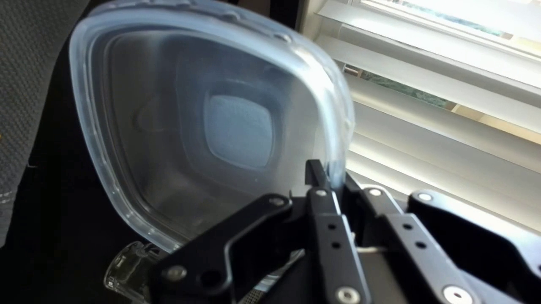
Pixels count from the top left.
I'm wondering how far the spot at [389, 22] is from the spot at [424, 68]. Use m. 0.127 metres
Going by depth from the camera, is the spot at [390, 50] the nearer one relative to the spot at [313, 262]? no
Give me the depth of the spot at [389, 22]. Use m. 0.624 metres
Depth of the spot at [424, 68] from the viewer in m? 0.664 metres
How much farther from the viewer is the spot at [479, 99] than the spot at [312, 246] in m? 0.565 metres
Camera distance of the spot at [439, 73] in m? 0.656 metres
I'm wondering how far the spot at [390, 50] is from the spot at [479, 99]. Use m. 0.215 metres
How far apart are the spot at [313, 262] and the spot at [439, 73] in real space, point to point in m? 0.695 metres
